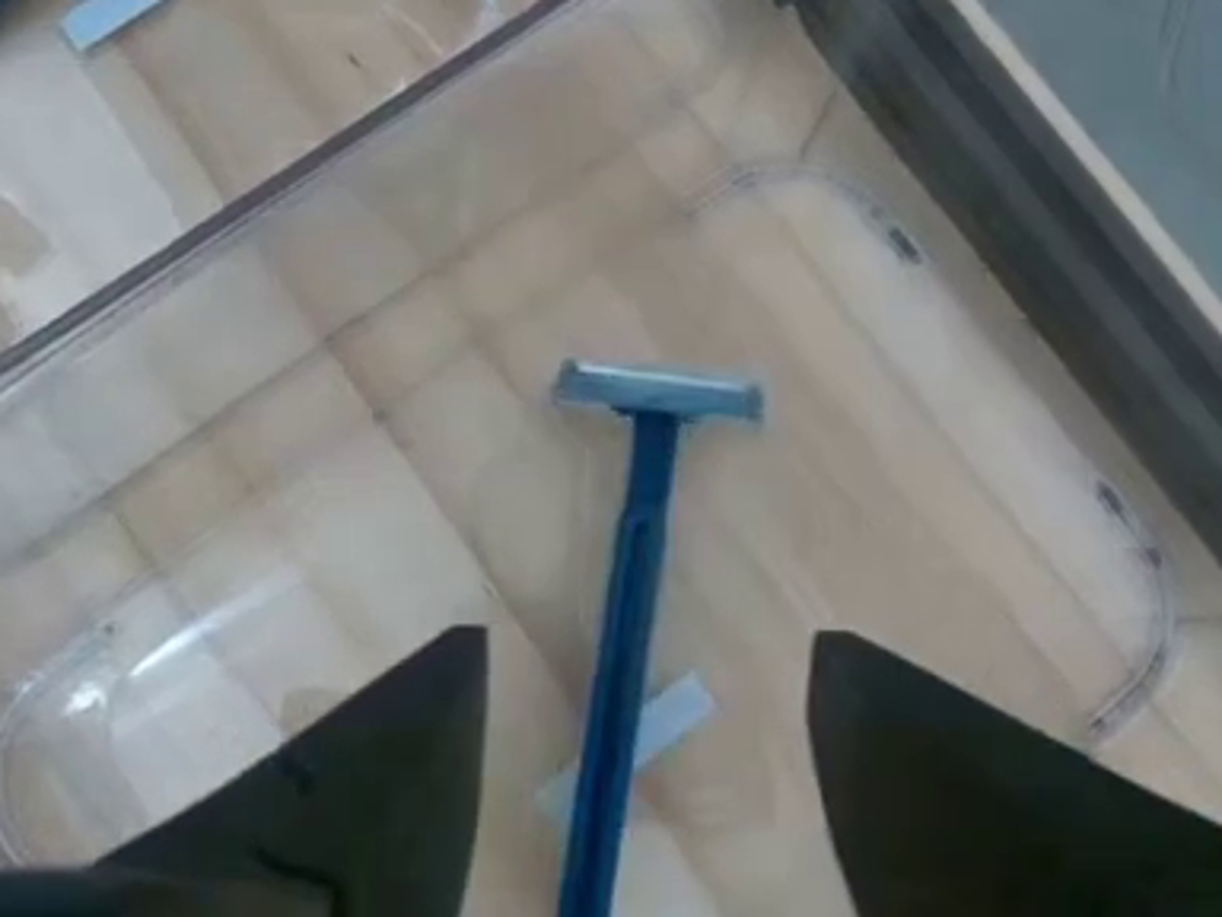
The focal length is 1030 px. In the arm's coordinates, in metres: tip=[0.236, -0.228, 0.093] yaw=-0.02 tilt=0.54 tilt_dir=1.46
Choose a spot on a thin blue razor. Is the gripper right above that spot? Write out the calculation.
Thin blue razor: pixel (628, 644)
Spot straight below the gripper: (598, 670)
Error right in the picture ≈ 0.006 m
Error up in the picture ≈ 0.005 m
Picture right, in the arm's axes = (cos(yaw), sin(yaw)) = (cos(-0.02), sin(-0.02)) = (1.000, -0.020)
Picture up, in the arm's axes = (-sin(yaw), cos(yaw)) = (0.020, 1.000)
Move = error right × picture right + error up × picture up = 0.006 × (1.000, -0.020) + 0.005 × (0.020, 1.000) = (0.006, 0.005) m
New position = tip + move = (0.236, -0.228) + (0.006, 0.005) = (0.242, -0.223) m
Length of the move = √(0.006² + 0.005²) = 0.008 m
Lined up (within 0.02 m)? 0.008 < 0.02, so yes
